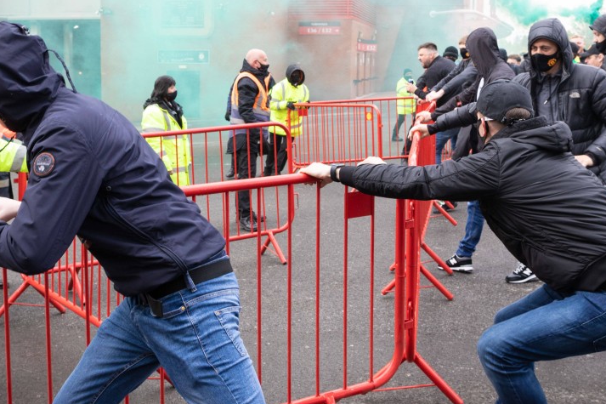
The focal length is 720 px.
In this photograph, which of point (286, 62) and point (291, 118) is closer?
point (291, 118)

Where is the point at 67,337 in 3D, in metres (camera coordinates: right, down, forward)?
(-1.50, 0.85, 4.66)

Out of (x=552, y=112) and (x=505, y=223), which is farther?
(x=552, y=112)

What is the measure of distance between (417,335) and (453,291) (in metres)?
0.94

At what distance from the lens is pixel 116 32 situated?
90.8 ft

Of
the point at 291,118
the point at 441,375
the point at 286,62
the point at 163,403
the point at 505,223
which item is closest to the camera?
the point at 505,223

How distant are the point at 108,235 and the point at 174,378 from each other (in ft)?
1.64

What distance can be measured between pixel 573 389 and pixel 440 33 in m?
36.5

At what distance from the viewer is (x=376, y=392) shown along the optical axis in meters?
3.89

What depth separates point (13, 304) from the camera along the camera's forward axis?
5304 millimetres

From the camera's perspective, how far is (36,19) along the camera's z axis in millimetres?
29860

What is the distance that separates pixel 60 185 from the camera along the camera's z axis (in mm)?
1901

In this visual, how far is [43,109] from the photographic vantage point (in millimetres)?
2053

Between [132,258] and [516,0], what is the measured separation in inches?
1611

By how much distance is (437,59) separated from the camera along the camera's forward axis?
9832 millimetres

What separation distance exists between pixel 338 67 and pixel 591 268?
84.1ft

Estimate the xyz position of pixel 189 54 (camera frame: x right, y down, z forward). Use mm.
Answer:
(-4315, -5612, 26781)

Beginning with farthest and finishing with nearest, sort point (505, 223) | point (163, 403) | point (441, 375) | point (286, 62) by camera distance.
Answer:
point (286, 62), point (441, 375), point (163, 403), point (505, 223)

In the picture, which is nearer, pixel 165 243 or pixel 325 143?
pixel 165 243

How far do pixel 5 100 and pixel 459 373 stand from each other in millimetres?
2962

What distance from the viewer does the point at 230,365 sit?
2.15 metres

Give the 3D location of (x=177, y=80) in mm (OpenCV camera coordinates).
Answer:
(-4851, -4700, 27343)

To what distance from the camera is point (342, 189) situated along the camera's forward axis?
9.91 m
